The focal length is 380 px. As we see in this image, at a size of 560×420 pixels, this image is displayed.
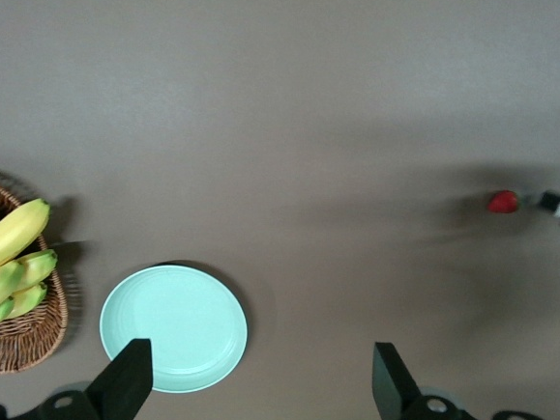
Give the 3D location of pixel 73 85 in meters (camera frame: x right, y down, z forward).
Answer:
(-0.245, -0.149, 0.453)

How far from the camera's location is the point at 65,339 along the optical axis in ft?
1.752

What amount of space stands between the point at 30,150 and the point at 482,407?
765 millimetres

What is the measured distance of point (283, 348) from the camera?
1.808ft

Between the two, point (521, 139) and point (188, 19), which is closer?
point (188, 19)

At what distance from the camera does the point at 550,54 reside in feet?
1.517

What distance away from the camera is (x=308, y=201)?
49.7 cm

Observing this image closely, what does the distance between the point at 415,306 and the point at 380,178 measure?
0.202 metres

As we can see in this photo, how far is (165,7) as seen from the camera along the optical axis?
17.17 inches

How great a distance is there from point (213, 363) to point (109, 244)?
0.738ft

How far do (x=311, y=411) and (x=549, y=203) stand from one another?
0.455 metres

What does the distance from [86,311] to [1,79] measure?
0.311 metres

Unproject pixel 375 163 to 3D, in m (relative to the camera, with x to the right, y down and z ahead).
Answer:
(0.125, -0.060, 0.488)

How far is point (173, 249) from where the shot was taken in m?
0.507

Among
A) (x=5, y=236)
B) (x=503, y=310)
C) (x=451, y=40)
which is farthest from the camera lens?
(x=503, y=310)

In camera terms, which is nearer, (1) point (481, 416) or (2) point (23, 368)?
(2) point (23, 368)

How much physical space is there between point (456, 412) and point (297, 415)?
1.824ft

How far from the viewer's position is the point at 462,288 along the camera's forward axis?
53.7cm

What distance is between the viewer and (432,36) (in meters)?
0.453

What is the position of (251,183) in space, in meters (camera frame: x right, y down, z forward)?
(-0.036, -0.034, 0.489)

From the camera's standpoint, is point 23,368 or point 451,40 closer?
point 451,40

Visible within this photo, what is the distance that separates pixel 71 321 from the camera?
527 mm

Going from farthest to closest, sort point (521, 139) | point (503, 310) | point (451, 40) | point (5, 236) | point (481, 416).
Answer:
point (481, 416) → point (503, 310) → point (521, 139) → point (451, 40) → point (5, 236)
